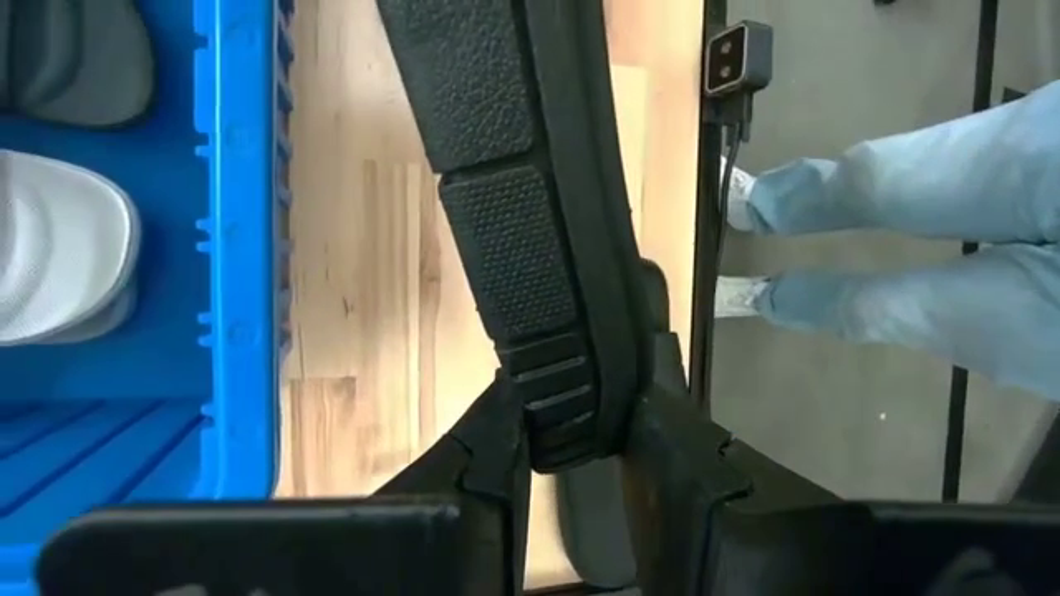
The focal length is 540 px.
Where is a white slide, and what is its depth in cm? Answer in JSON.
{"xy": [68, 212], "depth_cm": 25.1}
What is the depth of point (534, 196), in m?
0.082
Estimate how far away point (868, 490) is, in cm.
152.7
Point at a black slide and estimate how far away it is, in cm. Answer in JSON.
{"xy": [502, 58], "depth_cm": 7.6}
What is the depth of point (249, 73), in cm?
16.5
